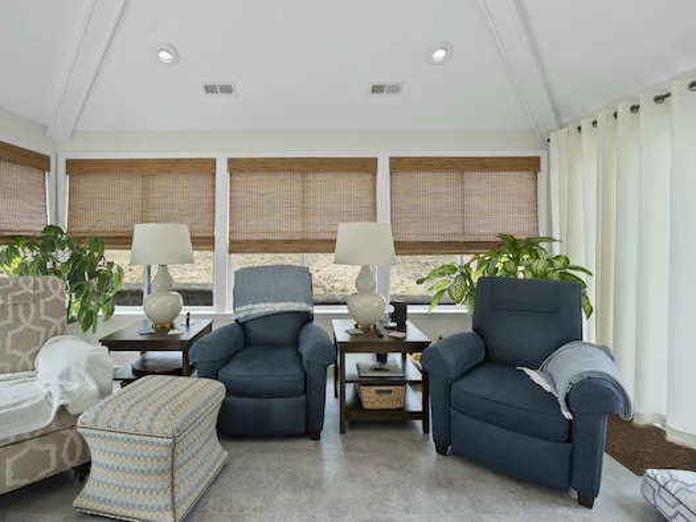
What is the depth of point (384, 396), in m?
2.652
